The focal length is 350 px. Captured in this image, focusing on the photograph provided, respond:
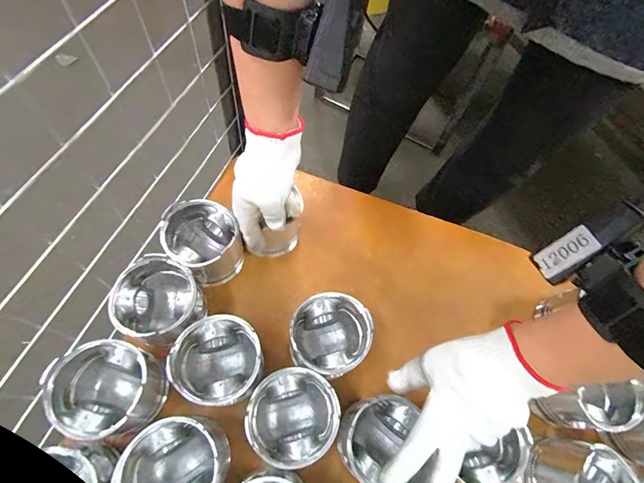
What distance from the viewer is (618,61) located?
35.2cm

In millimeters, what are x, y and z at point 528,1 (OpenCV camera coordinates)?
(209, -243, 352)

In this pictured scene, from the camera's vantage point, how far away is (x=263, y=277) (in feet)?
1.60

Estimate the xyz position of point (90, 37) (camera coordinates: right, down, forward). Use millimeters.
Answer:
(-165, -145, 248)

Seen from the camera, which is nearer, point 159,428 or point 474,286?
point 159,428

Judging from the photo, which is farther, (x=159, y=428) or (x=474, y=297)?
(x=474, y=297)

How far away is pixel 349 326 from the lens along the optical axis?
42.9 cm

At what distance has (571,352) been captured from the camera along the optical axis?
237 mm

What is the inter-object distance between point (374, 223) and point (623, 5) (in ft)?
1.16

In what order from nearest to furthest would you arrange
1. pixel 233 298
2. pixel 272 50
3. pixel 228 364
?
pixel 272 50, pixel 228 364, pixel 233 298

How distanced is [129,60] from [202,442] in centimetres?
37.8

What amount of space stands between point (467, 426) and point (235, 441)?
254 mm

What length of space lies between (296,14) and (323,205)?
0.30 metres

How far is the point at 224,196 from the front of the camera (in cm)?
54.7

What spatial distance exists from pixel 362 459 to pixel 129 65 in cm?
42.2

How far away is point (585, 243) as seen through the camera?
0.769 ft

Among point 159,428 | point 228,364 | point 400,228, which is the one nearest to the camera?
point 159,428

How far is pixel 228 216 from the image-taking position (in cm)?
43.8

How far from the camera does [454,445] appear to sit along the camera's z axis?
294mm

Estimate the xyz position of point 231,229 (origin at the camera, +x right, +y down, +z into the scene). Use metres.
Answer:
(-0.116, -0.016, 0.445)

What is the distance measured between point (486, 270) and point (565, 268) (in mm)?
273

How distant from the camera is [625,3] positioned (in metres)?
0.32

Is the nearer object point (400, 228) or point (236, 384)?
point (236, 384)
